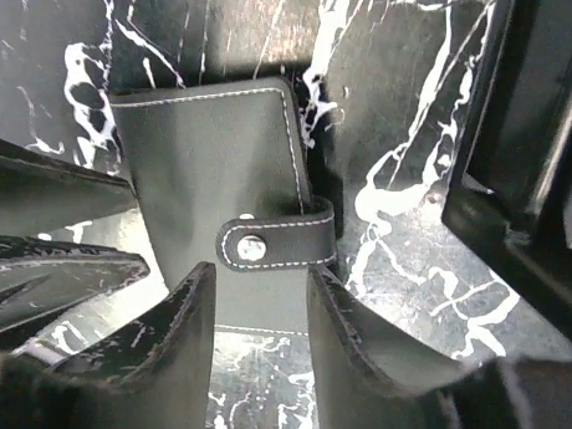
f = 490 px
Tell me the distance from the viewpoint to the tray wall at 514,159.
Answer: 11.2 cm, roughly.
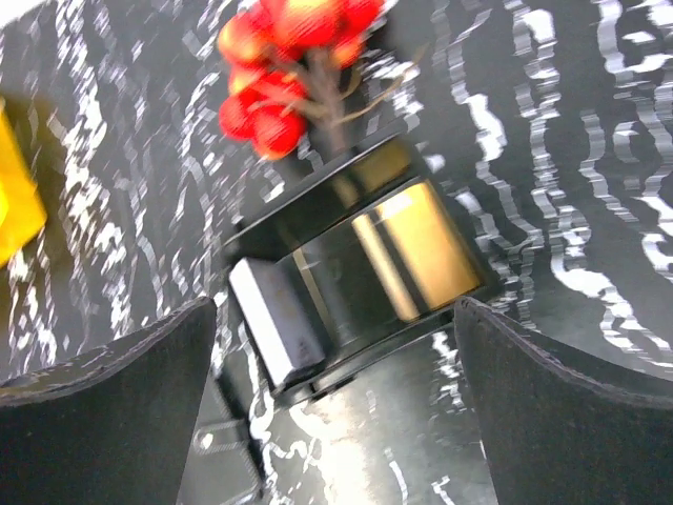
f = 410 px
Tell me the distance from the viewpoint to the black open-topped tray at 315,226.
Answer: 31.0 cm, roughly.
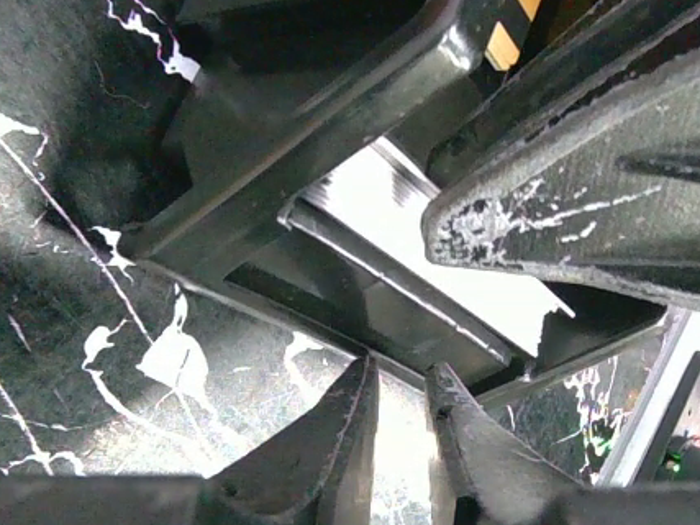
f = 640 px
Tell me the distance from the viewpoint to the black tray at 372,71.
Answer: 8.8 cm, roughly.
